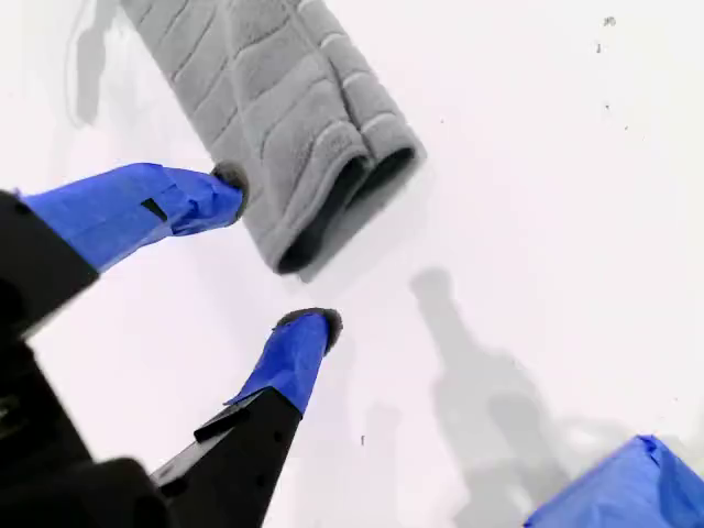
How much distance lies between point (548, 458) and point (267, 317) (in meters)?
0.16

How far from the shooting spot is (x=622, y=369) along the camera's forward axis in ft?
0.57

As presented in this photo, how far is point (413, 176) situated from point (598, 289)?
90 millimetres

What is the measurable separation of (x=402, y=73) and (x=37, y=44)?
397 mm

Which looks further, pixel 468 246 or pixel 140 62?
pixel 140 62

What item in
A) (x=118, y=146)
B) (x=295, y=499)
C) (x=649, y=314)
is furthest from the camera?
(x=118, y=146)

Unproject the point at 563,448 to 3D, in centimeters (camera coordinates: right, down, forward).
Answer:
(7.7, 6.9, 18.6)

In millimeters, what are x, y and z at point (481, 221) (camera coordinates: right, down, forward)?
(51, -17, 204)

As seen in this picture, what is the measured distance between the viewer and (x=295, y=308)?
273 mm

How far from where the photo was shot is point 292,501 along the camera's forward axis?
28.1 centimetres

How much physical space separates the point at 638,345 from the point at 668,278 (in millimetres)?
25

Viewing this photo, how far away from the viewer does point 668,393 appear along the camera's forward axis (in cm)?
16.4

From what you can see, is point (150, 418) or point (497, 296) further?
point (150, 418)

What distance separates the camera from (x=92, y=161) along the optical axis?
402mm

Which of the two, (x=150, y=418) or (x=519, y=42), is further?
(x=150, y=418)

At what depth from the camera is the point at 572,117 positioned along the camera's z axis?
0.589ft

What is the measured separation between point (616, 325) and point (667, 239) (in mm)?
33

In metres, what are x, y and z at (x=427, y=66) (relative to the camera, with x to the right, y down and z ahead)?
(0.031, -0.085, 0.215)

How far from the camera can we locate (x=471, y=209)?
206 mm

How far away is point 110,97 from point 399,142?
0.27 metres

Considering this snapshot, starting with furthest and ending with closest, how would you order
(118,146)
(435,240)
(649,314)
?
1. (118,146)
2. (435,240)
3. (649,314)

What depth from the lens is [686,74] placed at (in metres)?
0.16

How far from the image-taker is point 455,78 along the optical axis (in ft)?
0.68
